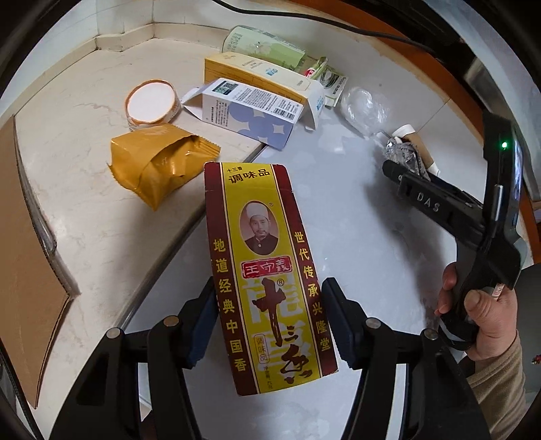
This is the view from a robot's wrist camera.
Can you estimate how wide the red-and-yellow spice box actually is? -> 56 mm.
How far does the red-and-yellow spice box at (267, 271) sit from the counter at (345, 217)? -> 98 mm.
